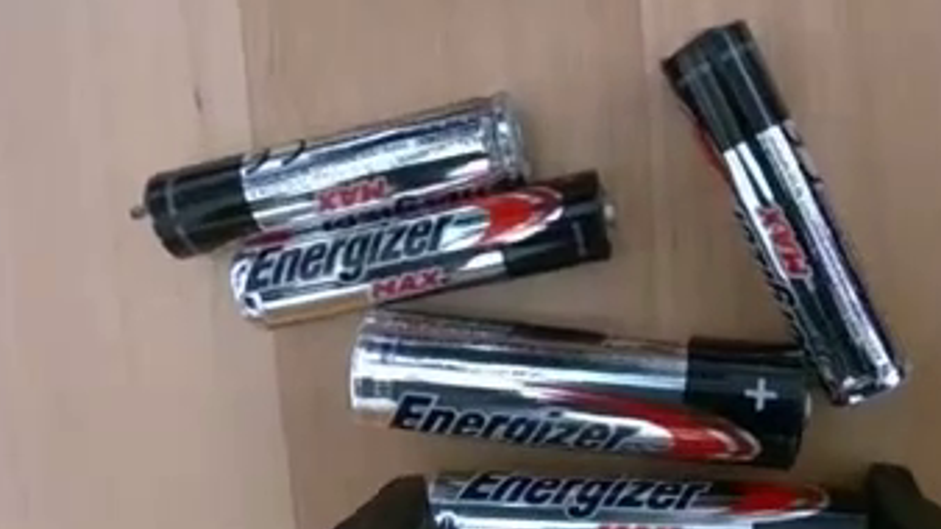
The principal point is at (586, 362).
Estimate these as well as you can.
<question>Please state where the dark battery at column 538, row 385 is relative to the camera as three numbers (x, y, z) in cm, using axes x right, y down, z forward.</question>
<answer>(-0.5, 0.2, 8.7)</answer>
